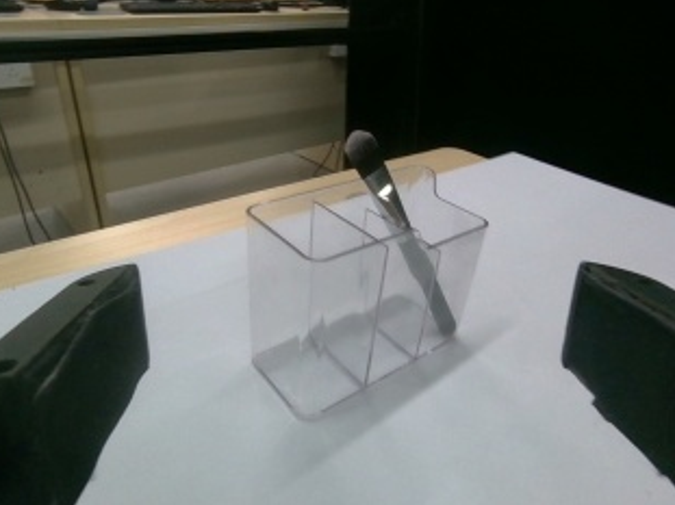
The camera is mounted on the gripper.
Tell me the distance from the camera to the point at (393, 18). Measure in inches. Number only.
47.9

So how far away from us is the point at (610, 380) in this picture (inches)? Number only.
3.4

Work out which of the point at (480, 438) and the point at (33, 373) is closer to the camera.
point at (33, 373)

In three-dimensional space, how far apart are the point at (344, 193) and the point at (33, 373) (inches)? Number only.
8.7

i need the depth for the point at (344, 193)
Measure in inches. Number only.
10.6

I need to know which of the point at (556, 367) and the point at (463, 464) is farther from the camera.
point at (556, 367)

